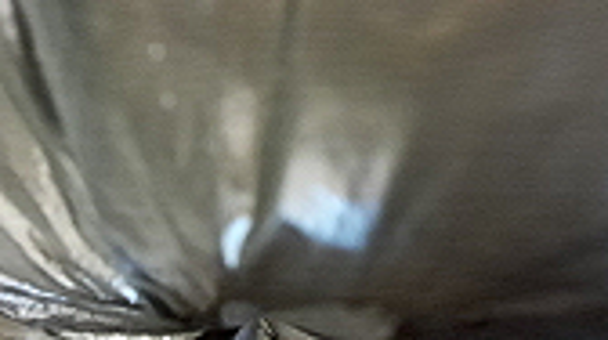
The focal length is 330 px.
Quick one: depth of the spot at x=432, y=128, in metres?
0.061 metres
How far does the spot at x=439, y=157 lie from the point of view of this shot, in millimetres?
64 millimetres
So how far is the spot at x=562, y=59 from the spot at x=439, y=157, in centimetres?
2.4 centimetres
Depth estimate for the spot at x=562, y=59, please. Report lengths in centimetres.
4.5 centimetres
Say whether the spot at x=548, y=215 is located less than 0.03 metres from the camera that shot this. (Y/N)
N
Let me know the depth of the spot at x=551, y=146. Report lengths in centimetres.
6.0 centimetres
